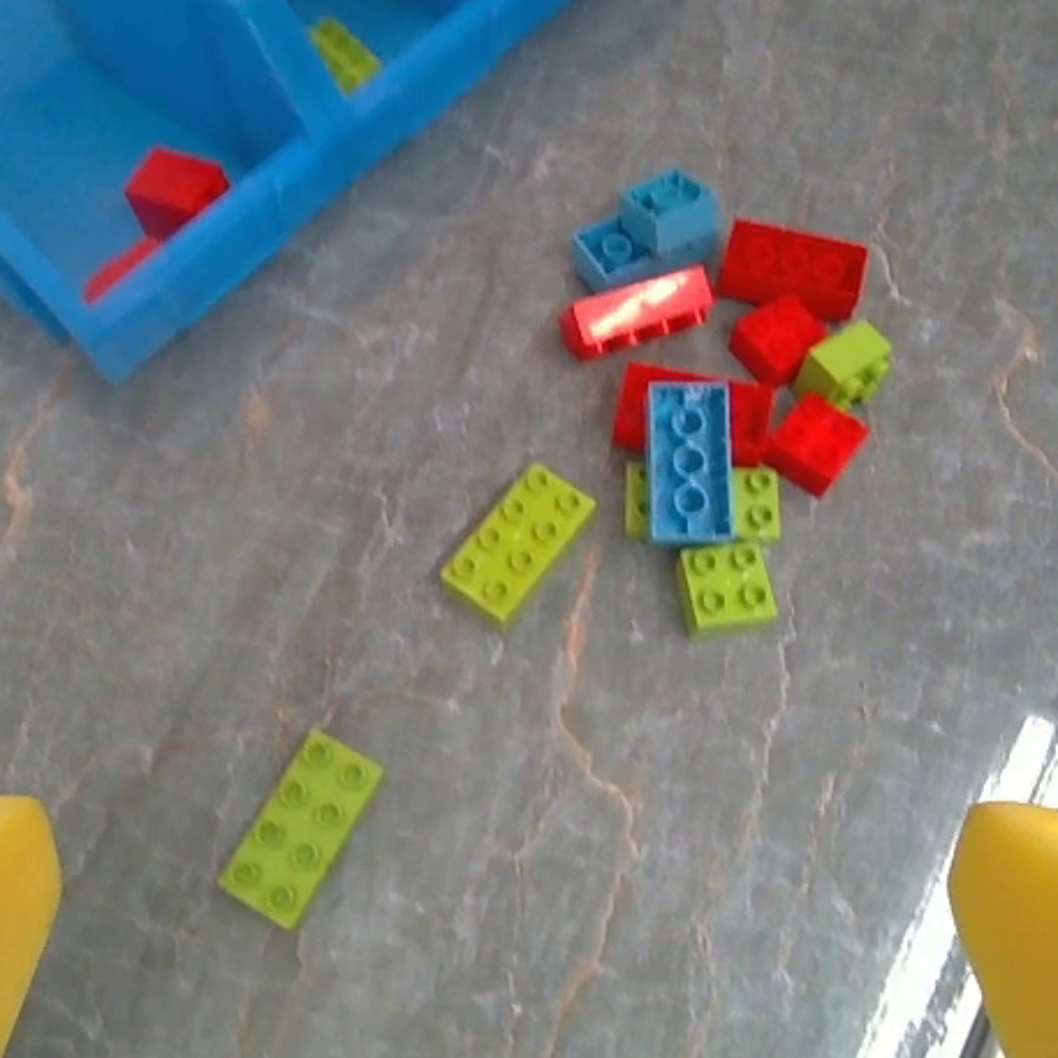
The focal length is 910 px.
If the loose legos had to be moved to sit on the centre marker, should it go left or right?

left

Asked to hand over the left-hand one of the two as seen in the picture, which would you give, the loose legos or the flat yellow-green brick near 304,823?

the flat yellow-green brick

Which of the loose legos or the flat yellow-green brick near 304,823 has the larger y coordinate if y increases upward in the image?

the loose legos

